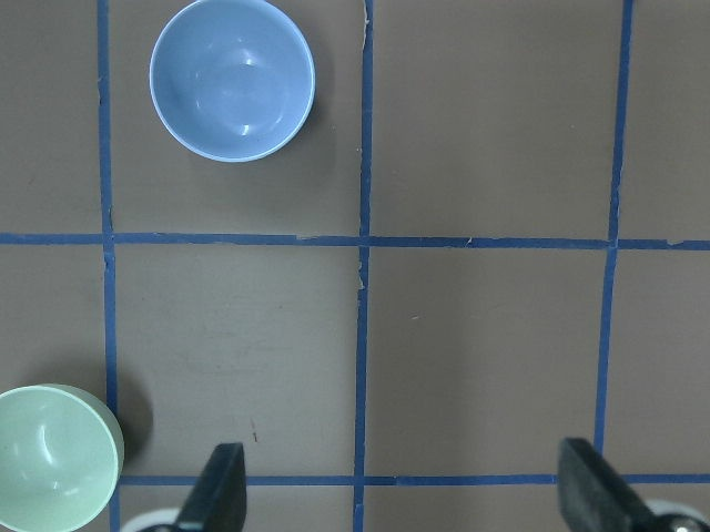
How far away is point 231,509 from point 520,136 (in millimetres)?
441

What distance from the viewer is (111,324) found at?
0.49 metres

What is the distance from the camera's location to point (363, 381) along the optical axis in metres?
0.50

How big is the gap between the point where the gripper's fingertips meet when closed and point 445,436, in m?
0.37

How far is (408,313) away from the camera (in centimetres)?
49.7

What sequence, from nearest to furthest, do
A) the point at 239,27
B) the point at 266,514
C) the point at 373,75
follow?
the point at 239,27
the point at 373,75
the point at 266,514

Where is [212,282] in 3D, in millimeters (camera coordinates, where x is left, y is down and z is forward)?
(138, 13, 489)

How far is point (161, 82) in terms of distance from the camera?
42.7 centimetres

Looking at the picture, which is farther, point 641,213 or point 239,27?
point 641,213

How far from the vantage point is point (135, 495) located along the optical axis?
0.51 meters

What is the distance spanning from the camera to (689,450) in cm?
51.9

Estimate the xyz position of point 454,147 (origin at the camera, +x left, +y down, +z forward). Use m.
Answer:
(-0.091, -0.113, 0.484)

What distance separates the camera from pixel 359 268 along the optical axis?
1.614 feet

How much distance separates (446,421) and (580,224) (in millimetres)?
232

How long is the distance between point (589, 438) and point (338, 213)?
336 millimetres

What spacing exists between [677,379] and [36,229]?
2.092ft

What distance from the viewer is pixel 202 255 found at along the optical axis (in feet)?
1.60

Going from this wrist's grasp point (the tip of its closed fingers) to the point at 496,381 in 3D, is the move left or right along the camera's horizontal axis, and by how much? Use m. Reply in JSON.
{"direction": "right", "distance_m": 0.124}

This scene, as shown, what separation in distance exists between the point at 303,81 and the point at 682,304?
1.378ft

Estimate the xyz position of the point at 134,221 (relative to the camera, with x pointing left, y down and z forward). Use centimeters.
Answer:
(20.9, -4.4, 48.2)

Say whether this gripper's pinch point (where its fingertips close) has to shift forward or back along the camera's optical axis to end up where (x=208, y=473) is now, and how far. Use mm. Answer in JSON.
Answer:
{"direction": "back", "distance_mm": 34}

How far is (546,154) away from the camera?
1.600 feet

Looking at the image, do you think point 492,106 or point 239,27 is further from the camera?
point 492,106

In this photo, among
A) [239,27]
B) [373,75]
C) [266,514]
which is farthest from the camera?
[266,514]

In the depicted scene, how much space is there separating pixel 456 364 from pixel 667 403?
0.715 ft

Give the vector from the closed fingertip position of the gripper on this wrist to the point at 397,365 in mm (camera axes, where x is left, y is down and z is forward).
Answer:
(-26, 37, 341)
